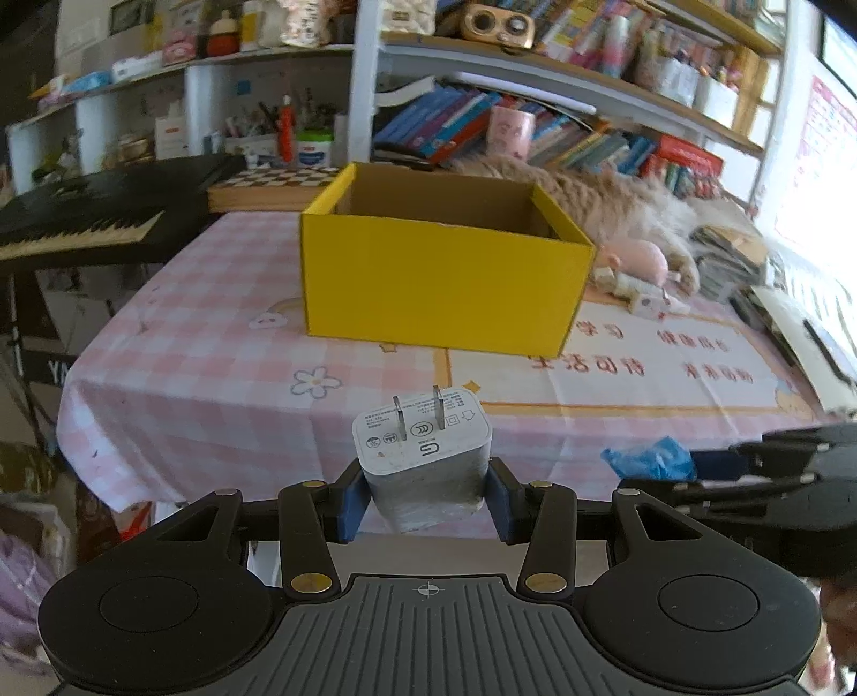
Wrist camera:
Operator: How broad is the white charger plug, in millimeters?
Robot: 37mm
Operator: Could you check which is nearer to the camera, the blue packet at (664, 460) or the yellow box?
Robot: the blue packet
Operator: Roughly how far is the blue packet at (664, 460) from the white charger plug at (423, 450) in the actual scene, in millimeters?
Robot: 153mm
